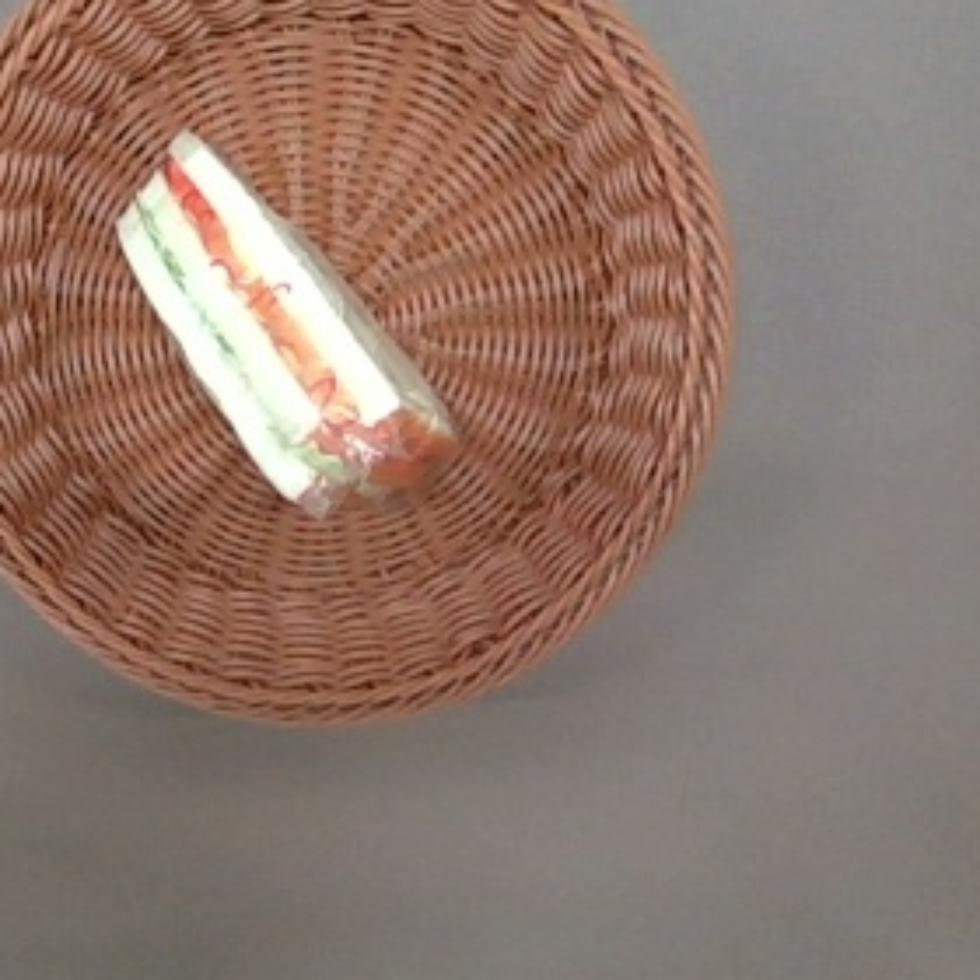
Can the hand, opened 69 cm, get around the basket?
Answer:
yes
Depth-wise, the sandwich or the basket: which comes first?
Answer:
sandwich
